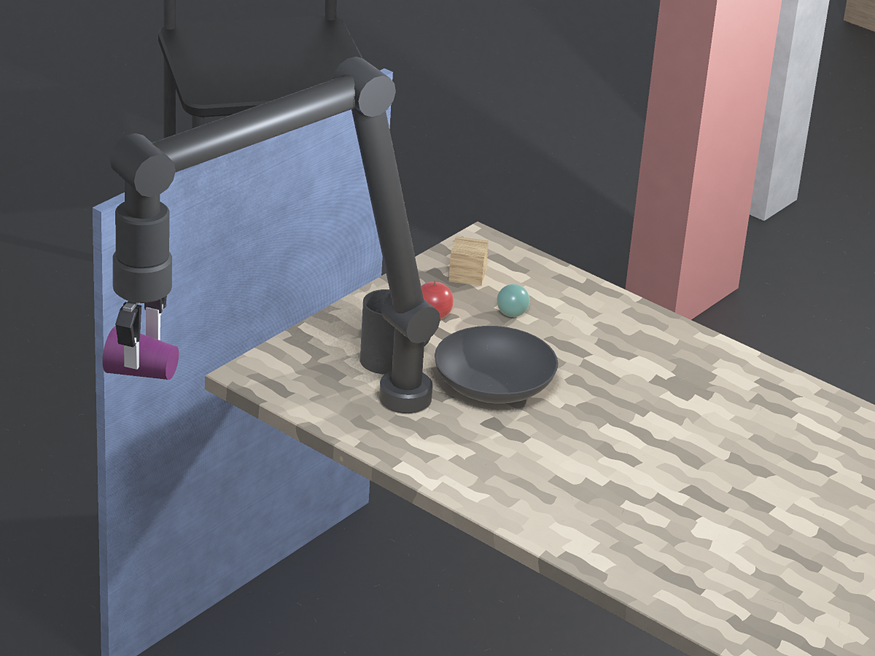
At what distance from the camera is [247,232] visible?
411.1 cm

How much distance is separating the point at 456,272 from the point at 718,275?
1.52 meters

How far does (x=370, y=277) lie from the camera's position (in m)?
4.47

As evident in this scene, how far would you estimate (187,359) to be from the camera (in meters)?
4.12

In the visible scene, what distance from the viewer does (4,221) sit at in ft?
18.44

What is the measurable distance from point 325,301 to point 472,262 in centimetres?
42.9

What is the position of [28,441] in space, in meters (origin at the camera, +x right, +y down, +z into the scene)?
(-0.839, 0.232, 4.887)

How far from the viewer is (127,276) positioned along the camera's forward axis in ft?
10.78

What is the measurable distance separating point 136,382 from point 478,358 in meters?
0.60

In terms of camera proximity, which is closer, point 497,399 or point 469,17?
point 497,399

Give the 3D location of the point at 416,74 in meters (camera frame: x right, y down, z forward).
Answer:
(-0.056, -0.680, 6.400)

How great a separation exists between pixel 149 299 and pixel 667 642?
86.8cm

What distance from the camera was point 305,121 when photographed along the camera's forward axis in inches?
131.39

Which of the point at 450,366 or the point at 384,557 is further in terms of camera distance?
the point at 384,557

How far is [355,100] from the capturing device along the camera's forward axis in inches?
132.61

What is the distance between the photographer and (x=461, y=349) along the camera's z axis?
3857 mm

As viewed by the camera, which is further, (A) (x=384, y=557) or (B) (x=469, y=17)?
(B) (x=469, y=17)
